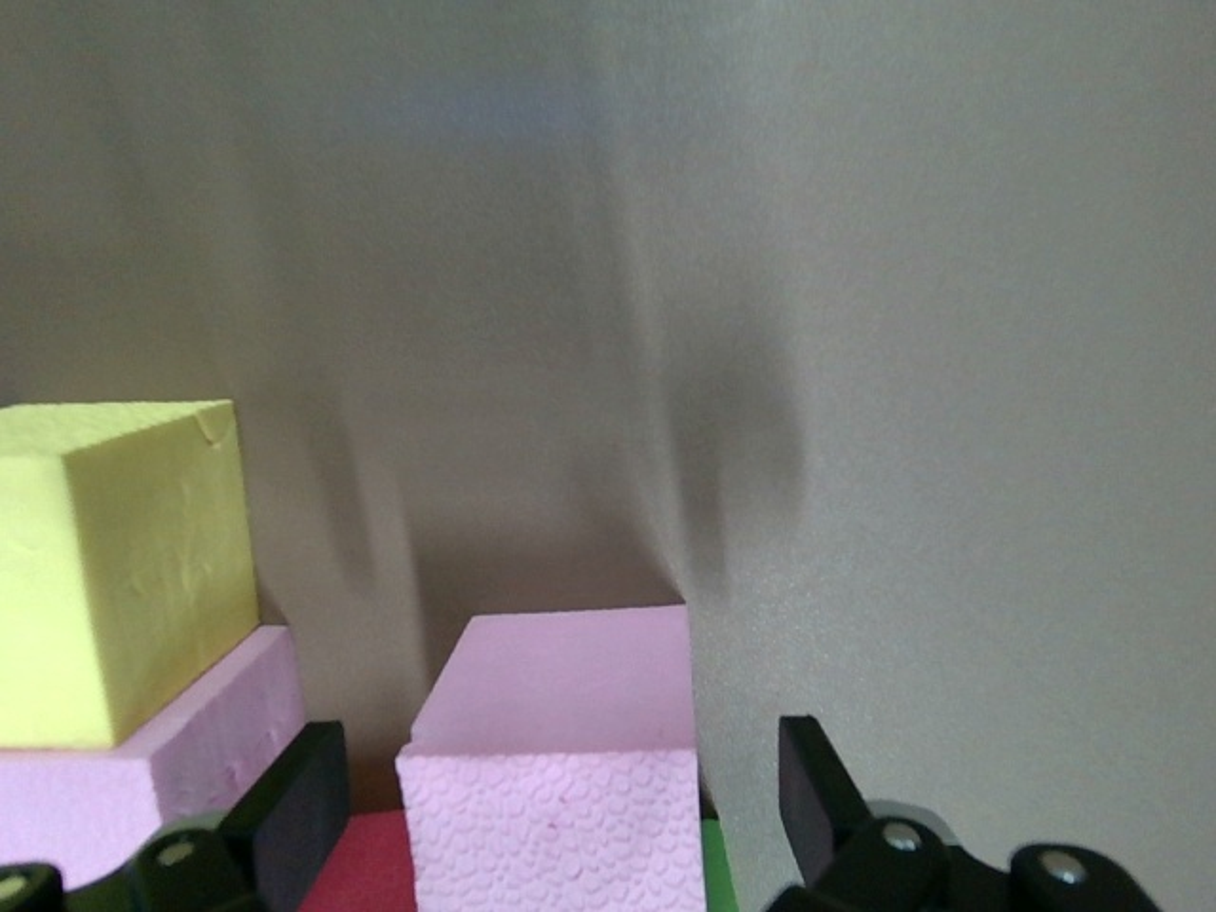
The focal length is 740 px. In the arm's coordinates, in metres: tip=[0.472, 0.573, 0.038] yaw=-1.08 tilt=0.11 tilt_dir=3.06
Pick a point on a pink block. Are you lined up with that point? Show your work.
Pink block: at (546, 768)
Where the gripper would land: (563, 726)
Error right in the image ~ -0.001 m
Error up in the image ~ 0.007 m, ignoring height (the point only appears below the landing spot because of the viewpoint)
Image right, in the arm's axes = (cos(yaw), sin(yaw)) = (cos(-1.08), sin(-1.08)) = (0.471, -0.882)
Image up, in the arm's axes = (-sin(yaw), cos(yaw)) = (0.882, 0.471)
Move = error right * image right + error up * image up = -0.001 * (0.471, -0.882) + 0.007 * (0.882, 0.471) = (0.006, 0.004) m
Target = tip + move = (0.472, 0.573) + (0.006, 0.004) = (0.478, 0.577) m
Length of the move = sqrt(0.006**2 + 0.004**2) = 0.007 m
Lined up (within 0.02 m)? 0.007 < 0.02, so yes
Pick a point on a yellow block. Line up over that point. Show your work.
Yellow block: at (128, 593)
Where the gripper would land: (563, 726)
Error right in the image ~ -0.091 m
Error up in the image ~ 0.034 m
Image right, in the arm's axes = (cos(yaw), sin(yaw)) = (cos(-1.08), sin(-1.08)) = (0.471, -0.882)
Image up, in the arm's axes = (-sin(yaw), cos(yaw)) = (0.882, 0.471)
Move = error right * image right + error up * image up = -0.091 * (0.471, -0.882) + 0.034 * (0.882, 0.471) = (-0.013, 0.096) m
Target = tip + move = (0.472, 0.573) + (-0.013, 0.096) = (0.459, 0.669) m
Length of the move = sqrt((-0.013)**2 + 0.096**2) = 0.097 m
Lined up already (within 0.02 m)? 0.097 >= 0.02, so no
